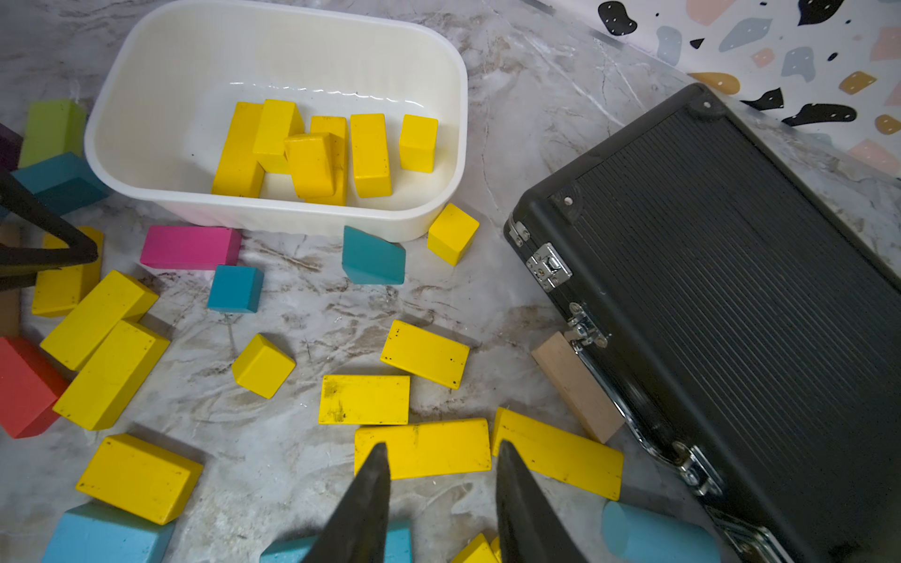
Does 200 mm of forward motion undershoot the flat yellow bar at pixel 423,446, in terms of where the gripper's fingertips end up?
No
On which side of the flat yellow bar at pixel 423,446 does the gripper appear in the picture, right or left?
right
Look at the flat yellow bar at pixel 423,446: is the tan block at pixel 575,385 to its left or its right in the photo?
right
